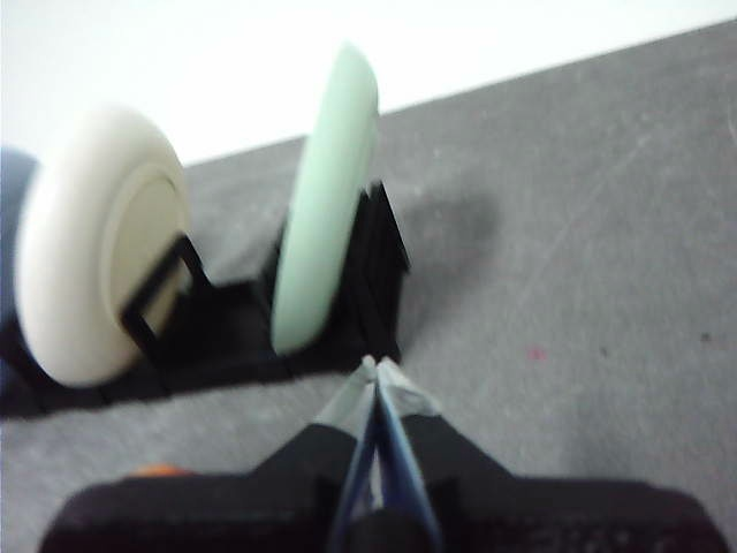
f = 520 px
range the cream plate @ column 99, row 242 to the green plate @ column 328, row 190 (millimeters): 156
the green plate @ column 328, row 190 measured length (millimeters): 177
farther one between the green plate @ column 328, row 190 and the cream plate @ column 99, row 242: cream plate
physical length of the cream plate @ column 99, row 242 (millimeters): 178
